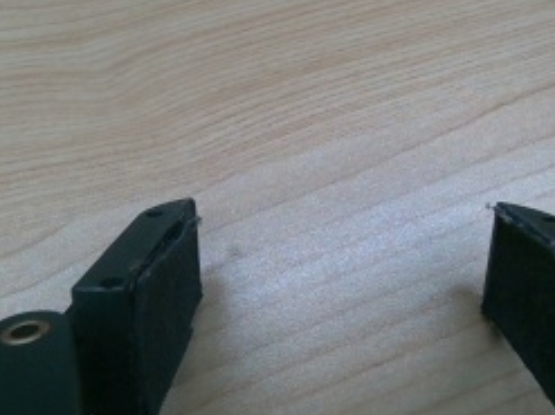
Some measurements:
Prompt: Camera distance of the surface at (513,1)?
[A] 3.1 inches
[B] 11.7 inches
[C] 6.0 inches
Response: [C]

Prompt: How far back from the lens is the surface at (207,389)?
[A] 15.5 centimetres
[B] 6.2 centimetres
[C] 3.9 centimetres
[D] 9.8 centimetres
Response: [D]

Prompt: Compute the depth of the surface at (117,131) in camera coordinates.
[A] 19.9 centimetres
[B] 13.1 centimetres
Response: [B]

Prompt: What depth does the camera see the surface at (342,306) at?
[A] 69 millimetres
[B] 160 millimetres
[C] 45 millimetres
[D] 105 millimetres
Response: [D]

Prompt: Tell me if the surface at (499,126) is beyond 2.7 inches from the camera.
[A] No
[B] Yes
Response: [B]

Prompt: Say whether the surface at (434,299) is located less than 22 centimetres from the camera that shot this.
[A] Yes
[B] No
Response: [A]

